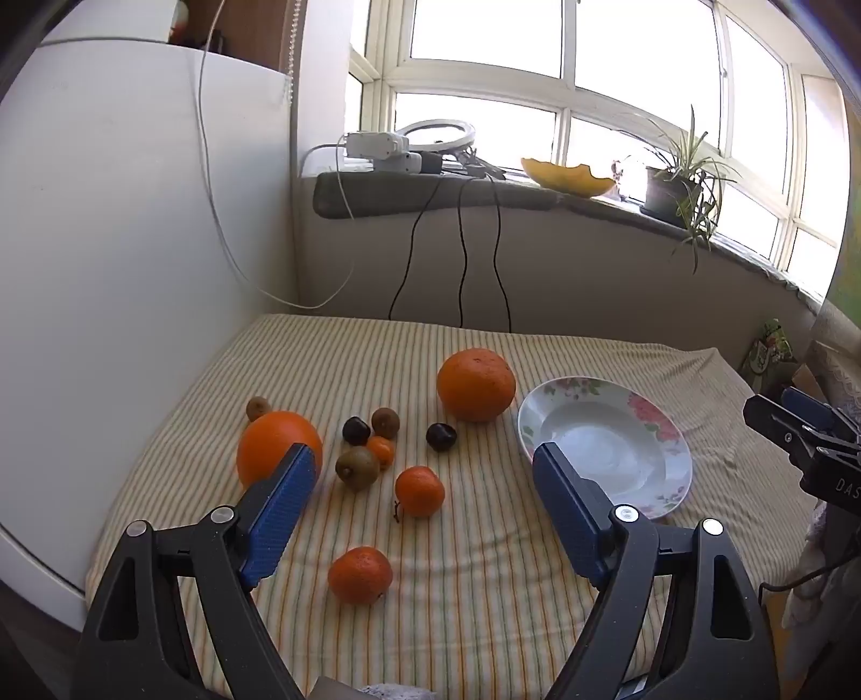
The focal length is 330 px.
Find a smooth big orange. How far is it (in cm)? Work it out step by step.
Pixel: (477, 385)
Opposite edges: (436, 385), (515, 385)
Apparent size = 515 - 436 = 79 px
Actual size ≈ 7.1 cm
Distance from the camera = focal length × actual size / apparent size = 330 × 7.1 / 79 = 29.7 cm
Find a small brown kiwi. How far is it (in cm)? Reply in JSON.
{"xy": [357, 467], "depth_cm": 22.2}
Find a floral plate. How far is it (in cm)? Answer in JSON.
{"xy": [614, 436], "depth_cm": 28.4}
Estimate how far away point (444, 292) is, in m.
0.569
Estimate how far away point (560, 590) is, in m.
0.167
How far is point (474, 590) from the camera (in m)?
0.172
